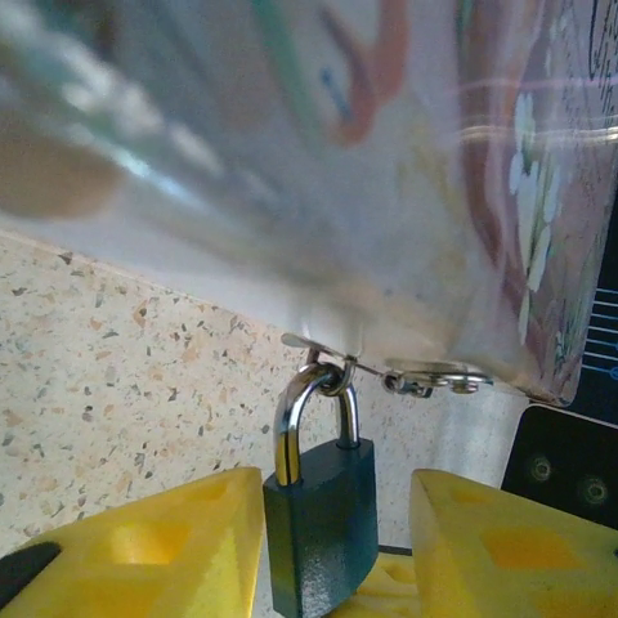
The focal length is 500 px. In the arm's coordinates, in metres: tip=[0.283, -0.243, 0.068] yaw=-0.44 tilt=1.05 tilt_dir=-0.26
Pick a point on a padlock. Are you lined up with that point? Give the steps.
Padlock: at (319, 515)
Spot straight below the gripper: (325, 488)
Error right in the picture ≈ -0.004 m
Error up in the picture ≈ -0.004 m
Picture right, in the arm's axes = (cos(yaw), sin(yaw)) = (cos(-0.44), sin(-0.44)) = (0.905, -0.426)
Picture up, in the arm's axes = (-sin(yaw), cos(yaw)) = (0.426, 0.905)
Move = error right × picture right + error up × picture up = -0.004 × (0.905, -0.426) + (-0.004) × (0.426, 0.905) = (-0.005, -0.002) m
Goal = tip + move = (0.283, -0.243) + (-0.005, -0.002) = (0.278, -0.245) m
Length of the move = √((-0.005)² + (-0.002)²) = 0.005 m
Lined up (within 0.02 m)? 0.005 < 0.02, so yes
